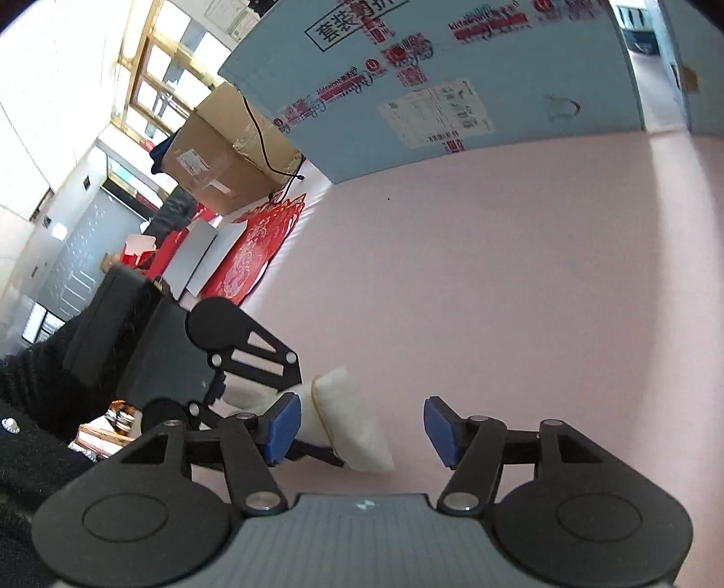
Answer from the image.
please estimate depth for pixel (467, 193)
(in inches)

14.1

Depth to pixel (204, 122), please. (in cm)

59.6

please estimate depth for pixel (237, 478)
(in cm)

6.3

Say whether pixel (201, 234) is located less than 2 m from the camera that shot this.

yep

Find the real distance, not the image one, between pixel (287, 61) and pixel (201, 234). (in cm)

65.4

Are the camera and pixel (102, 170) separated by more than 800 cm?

nope

